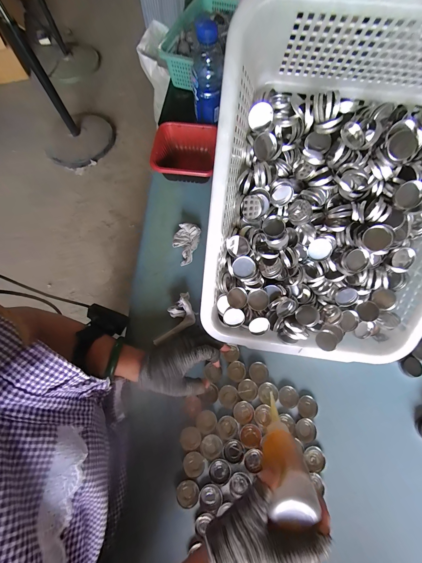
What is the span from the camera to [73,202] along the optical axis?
146.3 centimetres

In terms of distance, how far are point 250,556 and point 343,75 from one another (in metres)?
0.57

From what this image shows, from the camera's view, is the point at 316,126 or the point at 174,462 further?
the point at 174,462

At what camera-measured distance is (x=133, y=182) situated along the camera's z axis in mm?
1465

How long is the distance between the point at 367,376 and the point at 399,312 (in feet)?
0.44

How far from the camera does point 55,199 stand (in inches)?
57.97

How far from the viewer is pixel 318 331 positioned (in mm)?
411

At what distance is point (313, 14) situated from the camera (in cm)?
24.4

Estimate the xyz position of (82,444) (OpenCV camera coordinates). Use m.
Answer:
(-0.123, 0.156, 0.234)

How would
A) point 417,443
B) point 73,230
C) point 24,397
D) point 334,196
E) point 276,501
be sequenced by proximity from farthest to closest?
point 73,230
point 417,443
point 334,196
point 276,501
point 24,397

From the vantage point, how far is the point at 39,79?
4.871ft

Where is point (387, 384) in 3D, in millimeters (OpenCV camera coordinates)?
(311, 183, 430)

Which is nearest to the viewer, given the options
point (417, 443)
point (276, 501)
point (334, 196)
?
point (276, 501)

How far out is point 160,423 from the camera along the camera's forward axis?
397 millimetres

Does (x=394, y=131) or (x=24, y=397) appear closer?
(x=24, y=397)

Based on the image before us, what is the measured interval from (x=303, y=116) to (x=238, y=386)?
426 millimetres

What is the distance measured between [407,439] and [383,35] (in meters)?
0.56

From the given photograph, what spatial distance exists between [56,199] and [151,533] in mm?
1649

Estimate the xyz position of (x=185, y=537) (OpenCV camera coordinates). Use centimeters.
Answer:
(-3.7, 36.5, 34.8)

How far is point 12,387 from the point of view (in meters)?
0.20

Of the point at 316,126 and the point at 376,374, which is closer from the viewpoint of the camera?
the point at 316,126

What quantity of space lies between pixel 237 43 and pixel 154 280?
38.2 centimetres

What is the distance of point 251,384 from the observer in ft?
1.40
